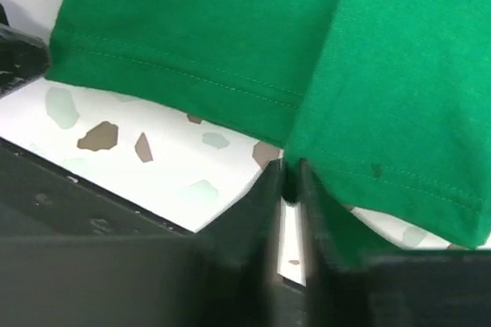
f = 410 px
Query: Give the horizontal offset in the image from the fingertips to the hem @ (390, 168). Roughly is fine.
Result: It's 0.04 metres to the right.
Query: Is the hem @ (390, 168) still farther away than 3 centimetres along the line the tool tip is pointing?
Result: No.
